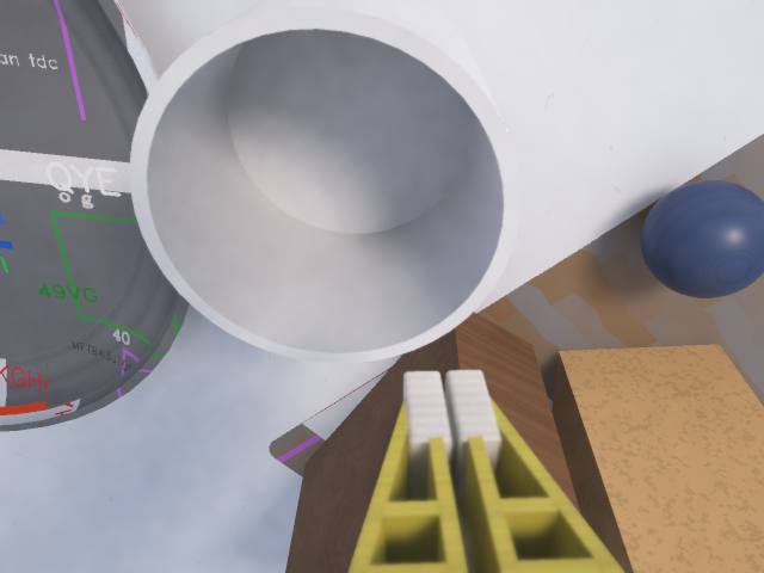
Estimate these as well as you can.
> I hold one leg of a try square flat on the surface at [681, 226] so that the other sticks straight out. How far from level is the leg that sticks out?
27°
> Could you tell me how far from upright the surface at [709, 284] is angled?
66°
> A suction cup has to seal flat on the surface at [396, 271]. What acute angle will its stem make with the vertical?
90°
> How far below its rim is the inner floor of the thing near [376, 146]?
0.068 meters
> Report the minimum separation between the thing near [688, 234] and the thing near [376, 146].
0.060 meters
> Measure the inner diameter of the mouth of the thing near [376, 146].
0.083 meters
